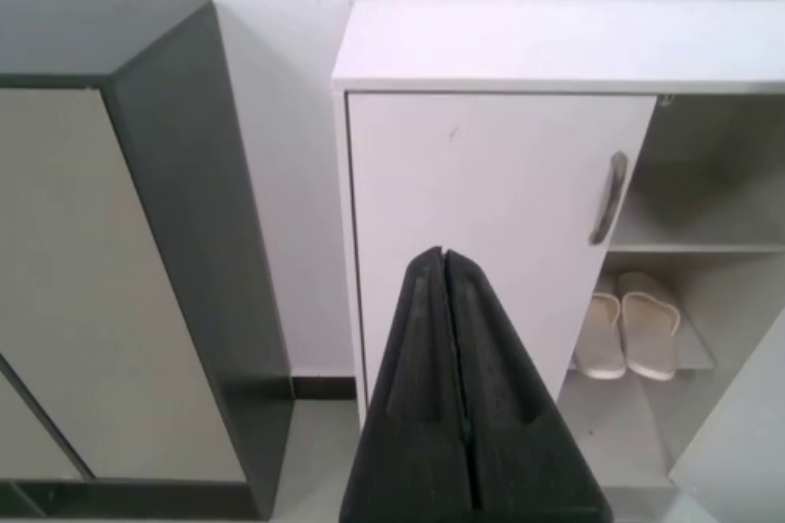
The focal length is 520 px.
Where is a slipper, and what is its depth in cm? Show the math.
Position in the image: (649, 321)
Edges: (622, 328), (679, 323)
Size in the image = sqrt((679 - 622)^2 + (328 - 323)^2) = 57 px
Actual size: about 8.1 cm
Depth = focal length * actual size / size in the image = 520 * 8.1 / 57 = 73.9 cm
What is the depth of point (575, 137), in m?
0.419
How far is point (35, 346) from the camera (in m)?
0.604
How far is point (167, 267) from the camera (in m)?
0.514
